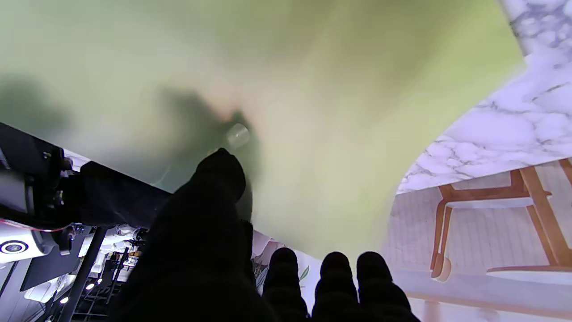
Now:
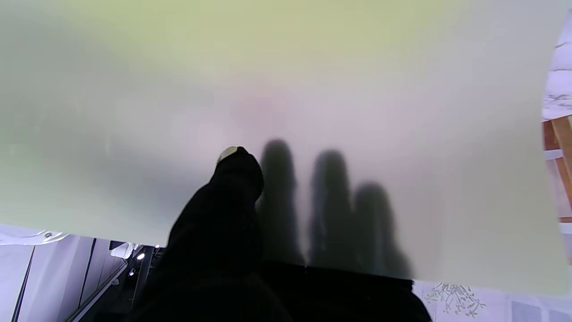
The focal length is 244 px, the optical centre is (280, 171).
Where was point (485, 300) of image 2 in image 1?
out of view
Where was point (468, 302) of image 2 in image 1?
out of view
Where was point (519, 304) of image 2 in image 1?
out of view
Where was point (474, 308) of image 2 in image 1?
out of view
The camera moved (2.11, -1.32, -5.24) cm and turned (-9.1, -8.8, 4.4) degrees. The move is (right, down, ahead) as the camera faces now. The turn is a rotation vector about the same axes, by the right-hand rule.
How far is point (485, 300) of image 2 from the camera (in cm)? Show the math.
Match in image 1: out of view, so can't triangulate
Depth by eye ≈ 42.3 cm
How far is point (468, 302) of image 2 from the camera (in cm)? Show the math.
Match in image 1: out of view, so can't triangulate
Depth by eye ≈ 44.4 cm
